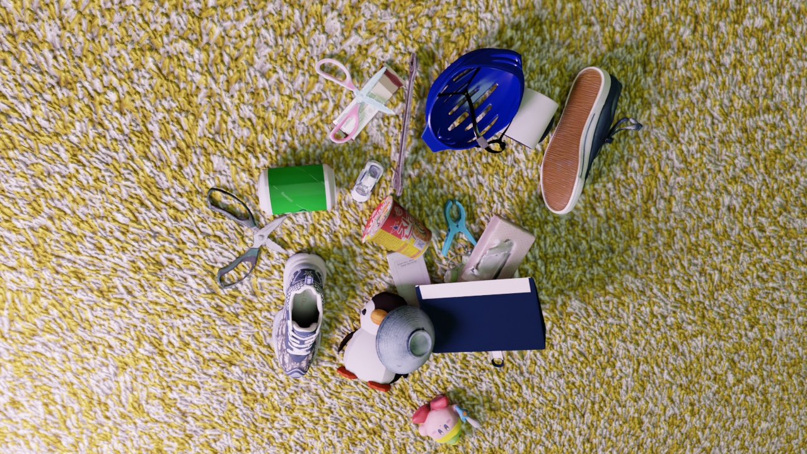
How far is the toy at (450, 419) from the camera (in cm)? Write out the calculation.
Edges: (420, 435), (460, 408)
Real span ≈ 11.1 cm
Span in pixels = √((460 − 420)² + (435 − 408)²) = 48 px
Focal length ≈ 580 px
Depth = focal length × real span ÷ span in pixels = 580 × 11.1 ÷ 48 = 134.1 cm
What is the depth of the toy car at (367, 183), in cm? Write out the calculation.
Edges: (377, 161), (355, 201)
Real span ≈ 8.9 cm
Span in pixels = √((377 − 355)² + (201 − 161)²) = 46 px
Depth = focal length × real span ÷ span in pixels = 580 × 8.9 ÷ 46 = 112.2 cm
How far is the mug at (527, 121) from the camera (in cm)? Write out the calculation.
Edges: (543, 94), (521, 143)
Real span ≈ 10.7 cm
Span in pixels = √((543 − 521)² + (143 − 94)²) = 54 px
Depth = focal length × real span ÷ span in pixels = 580 × 10.7 ÷ 54 = 114.9 cm
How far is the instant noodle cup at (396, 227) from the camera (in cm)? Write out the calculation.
Edges: (371, 213), (426, 249)
Real span ≈ 12.8 cm
Span in pixels = √((426 − 371)² + (249 − 213)²) = 66 px
Depth = focal length × real span ÷ span in pixels = 580 × 12.8 ÷ 66 = 112.5 cm
